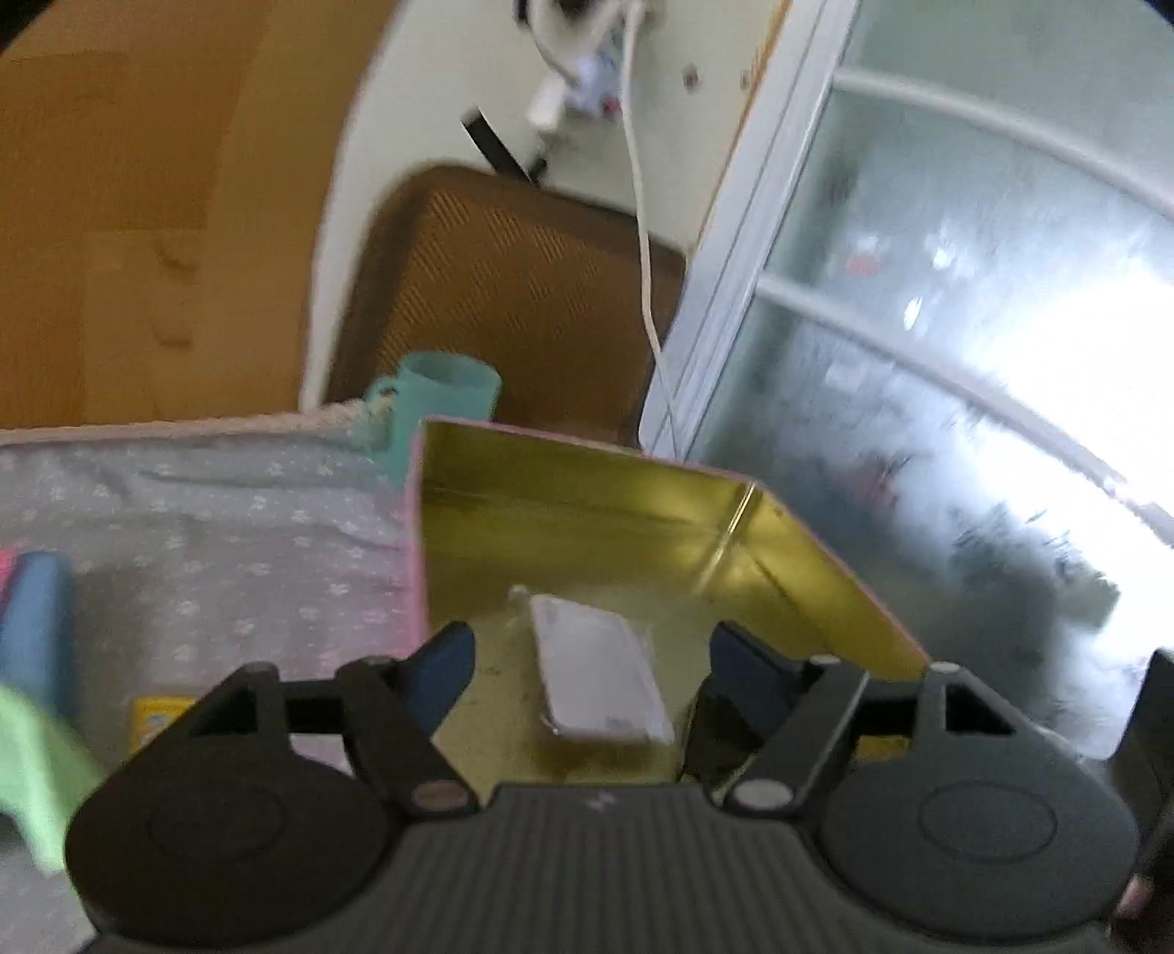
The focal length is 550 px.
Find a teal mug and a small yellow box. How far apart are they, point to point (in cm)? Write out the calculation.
Teal mug: pixel (434, 382), depth ≈ 37.4 cm
Small yellow box: pixel (152, 713), depth ≈ 16.5 cm
Gap across the image ≈ 19.3 cm
Depth gap = 37.4 - 16.5 = 20.9 cm
Straight-line distance = √(gap across the image² + depth gap²) = √(19.3² + 20.9²) = 28.4 cm
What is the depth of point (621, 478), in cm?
42.7
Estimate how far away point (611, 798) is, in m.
0.058
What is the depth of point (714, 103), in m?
0.437
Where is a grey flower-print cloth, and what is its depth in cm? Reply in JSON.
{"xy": [213, 555], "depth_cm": 26.9}
